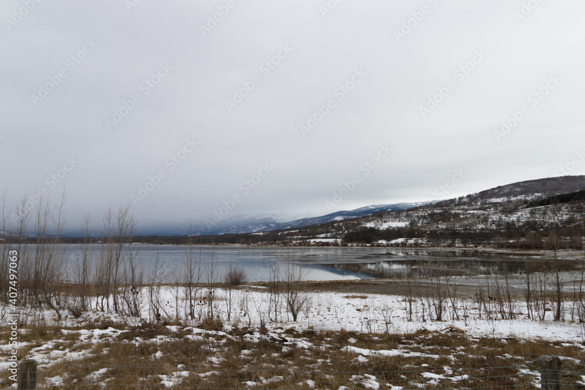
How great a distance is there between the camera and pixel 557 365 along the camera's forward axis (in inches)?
198

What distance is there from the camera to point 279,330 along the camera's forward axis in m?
13.7

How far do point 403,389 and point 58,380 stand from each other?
8.28m

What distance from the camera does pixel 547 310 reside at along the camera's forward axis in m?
17.8

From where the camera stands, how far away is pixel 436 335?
13039mm

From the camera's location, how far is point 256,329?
13820mm

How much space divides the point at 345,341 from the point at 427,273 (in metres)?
30.2

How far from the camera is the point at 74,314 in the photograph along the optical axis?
15594 millimetres

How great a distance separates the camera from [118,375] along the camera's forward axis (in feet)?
25.3

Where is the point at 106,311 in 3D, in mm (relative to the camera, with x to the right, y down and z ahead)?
(-10399, 6530, 16875)

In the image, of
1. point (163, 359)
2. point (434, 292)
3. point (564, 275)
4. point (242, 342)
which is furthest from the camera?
point (564, 275)

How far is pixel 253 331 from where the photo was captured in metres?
13.4

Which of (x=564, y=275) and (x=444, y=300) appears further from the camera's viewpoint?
(x=564, y=275)

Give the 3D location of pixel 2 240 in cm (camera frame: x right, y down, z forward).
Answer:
(-1792, 282, 1869)

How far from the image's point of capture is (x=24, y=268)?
18.0 metres

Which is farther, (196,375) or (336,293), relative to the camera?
(336,293)

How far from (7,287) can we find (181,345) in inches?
562

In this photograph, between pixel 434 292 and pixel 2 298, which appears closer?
pixel 2 298

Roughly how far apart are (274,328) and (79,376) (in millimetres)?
8223

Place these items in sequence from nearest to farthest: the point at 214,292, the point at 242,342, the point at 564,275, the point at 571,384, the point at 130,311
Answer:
the point at 571,384
the point at 242,342
the point at 130,311
the point at 214,292
the point at 564,275

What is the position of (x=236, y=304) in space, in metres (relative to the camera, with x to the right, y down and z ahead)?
(-3.87, 7.58, 20.95)

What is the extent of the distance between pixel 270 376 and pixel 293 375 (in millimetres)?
633

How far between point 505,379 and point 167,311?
1672 centimetres
